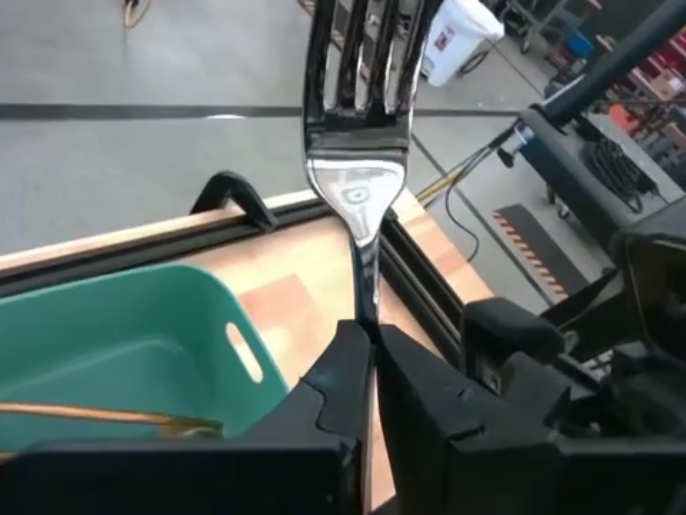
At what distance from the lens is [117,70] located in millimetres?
1968

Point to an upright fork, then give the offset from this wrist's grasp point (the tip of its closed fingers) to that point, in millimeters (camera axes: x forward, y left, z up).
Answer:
(359, 143), offset (-1, 3, 47)

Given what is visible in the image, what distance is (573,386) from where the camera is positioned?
15.4 cm

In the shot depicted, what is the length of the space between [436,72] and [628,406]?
4.476 meters

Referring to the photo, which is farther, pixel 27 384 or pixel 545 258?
pixel 545 258

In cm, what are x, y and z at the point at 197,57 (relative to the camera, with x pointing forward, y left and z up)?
(237.2, 75.2, 103.2)

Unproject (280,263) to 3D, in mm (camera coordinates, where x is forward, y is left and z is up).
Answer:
(484, 65, -7)

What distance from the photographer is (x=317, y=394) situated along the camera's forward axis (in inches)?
2.74

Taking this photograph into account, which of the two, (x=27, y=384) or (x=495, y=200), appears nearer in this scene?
(x=27, y=384)

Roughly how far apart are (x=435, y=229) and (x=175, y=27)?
232.6 cm

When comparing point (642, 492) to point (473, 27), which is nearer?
point (642, 492)

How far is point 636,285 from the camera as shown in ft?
0.466

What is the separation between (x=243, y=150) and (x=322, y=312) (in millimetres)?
1794

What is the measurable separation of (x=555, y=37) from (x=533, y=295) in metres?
4.010

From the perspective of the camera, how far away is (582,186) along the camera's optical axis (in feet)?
2.730

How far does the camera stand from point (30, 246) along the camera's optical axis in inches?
50.68

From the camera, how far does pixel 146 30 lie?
7.400 ft

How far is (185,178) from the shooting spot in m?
1.801
